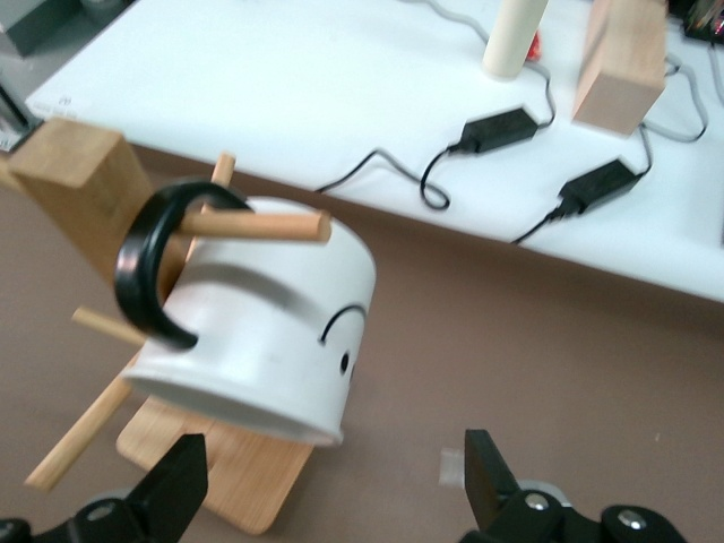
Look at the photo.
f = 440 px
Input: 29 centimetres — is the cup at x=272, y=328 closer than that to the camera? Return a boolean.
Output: True
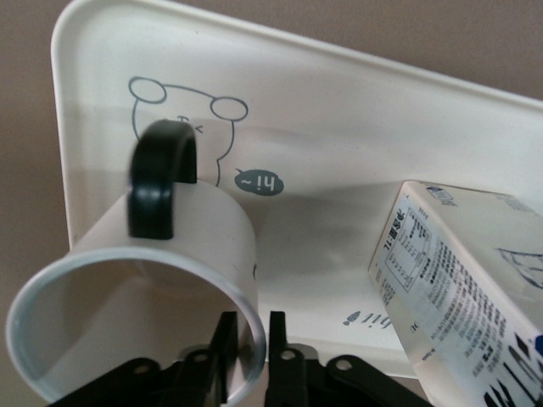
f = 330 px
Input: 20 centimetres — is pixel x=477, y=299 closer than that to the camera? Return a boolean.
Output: True
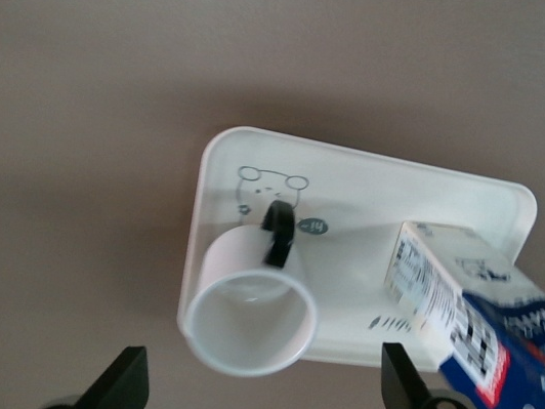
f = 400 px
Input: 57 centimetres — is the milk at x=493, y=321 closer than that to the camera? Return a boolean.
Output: True
